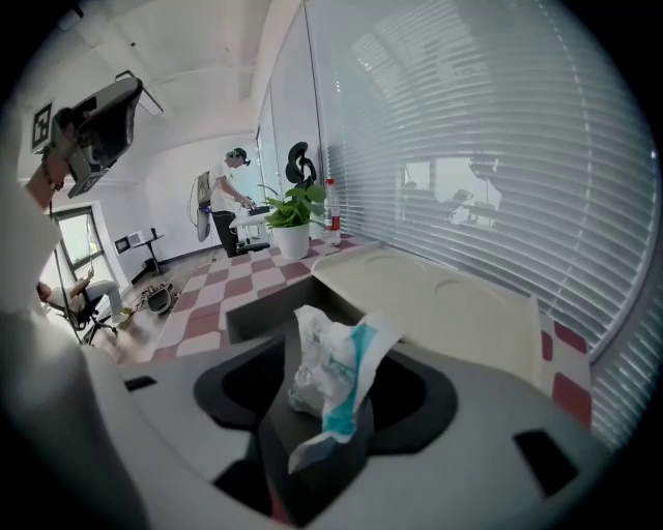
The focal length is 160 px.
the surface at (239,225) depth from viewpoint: 136.2 cm
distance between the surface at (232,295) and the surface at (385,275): 30.0 cm
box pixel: (436,301)
